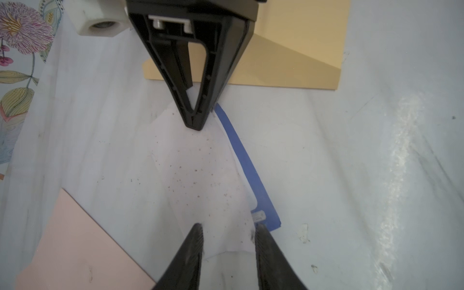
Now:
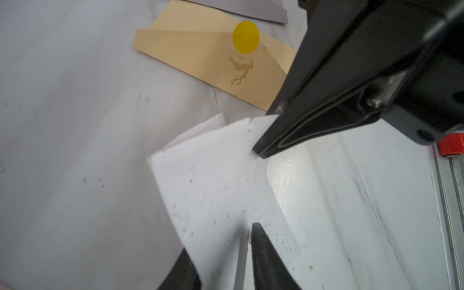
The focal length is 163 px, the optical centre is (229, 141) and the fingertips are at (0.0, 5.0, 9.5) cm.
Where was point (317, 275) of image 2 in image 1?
[323, 275]
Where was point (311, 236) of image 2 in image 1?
[313, 228]
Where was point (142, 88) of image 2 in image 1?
[153, 107]
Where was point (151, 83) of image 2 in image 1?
[157, 101]
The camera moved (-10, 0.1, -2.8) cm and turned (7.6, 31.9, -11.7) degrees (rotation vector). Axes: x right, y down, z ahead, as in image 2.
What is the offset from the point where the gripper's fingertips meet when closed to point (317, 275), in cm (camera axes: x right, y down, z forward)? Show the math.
Match in image 1: (323, 275)
Lens distortion: small
Without the rotation = (323, 275) rotated by (-7.6, -31.9, 11.7) degrees = (198, 306)
Parallax in x = 198 - 317 = -119 px
Pixels from centre = 198 - 229 = -31 px
Depth = (focal length × move right - pixels from centre × move ahead) / parallax = (163 × (-10) - (-31) × (-2.8)) / (-119) = (-1630 - 86.8) / (-119) = -1716.8 / (-119) = 14.4 cm
Right of the camera ≈ 7.8 cm
Down from the camera ≈ 11.2 cm
From the fingertips = (right, down, depth) - fingertips = (7.8, 11.2, 14.4) - (0.0, 5.0, 9.5) = (7.8, 6.2, 4.9) cm
If I closed now, would that point be between the fingertips? no
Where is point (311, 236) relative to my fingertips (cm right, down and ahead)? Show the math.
Match in image 1: (313, 228)
Lens distortion: small
Without the rotation = (313, 228) rotated by (-7.6, -31.9, 11.7) degrees = (198, 255)
Parallax in x = 198 - 311 = -113 px
Pixels from centre = 198 - 229 = -31 px
Depth = (focal length × move right - pixels from centre × move ahead) / parallax = (163 × (-10) - (-31) × (-2.8)) / (-113) = (-1630 - 86.8) / (-113) = -1716.8 / (-113) = 15.2 cm
Right of the camera ≈ 7.6 cm
Down from the camera ≈ 8.3 cm
From the fingertips = (right, down, depth) - fingertips = (7.6, 8.3, 15.2) - (0.0, 5.0, 9.5) = (7.6, 3.3, 5.7) cm
If I closed now, would that point be between the fingertips? no
